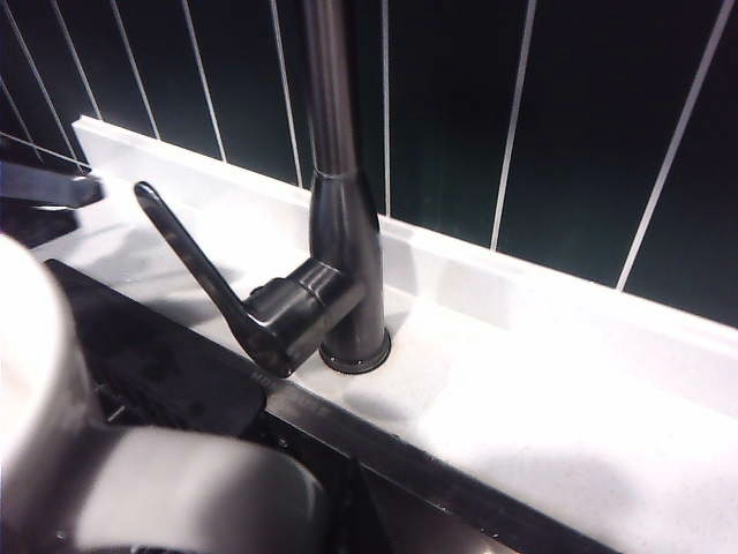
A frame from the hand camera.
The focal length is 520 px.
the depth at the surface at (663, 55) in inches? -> 9.0
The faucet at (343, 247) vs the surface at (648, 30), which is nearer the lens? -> surface at (648, 30)
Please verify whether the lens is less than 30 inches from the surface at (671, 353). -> Yes
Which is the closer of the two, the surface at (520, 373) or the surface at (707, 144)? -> surface at (707, 144)
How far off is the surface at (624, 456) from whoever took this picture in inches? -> 11.6
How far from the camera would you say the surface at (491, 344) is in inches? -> 14.1
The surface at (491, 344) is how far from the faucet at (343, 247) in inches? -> 5.4
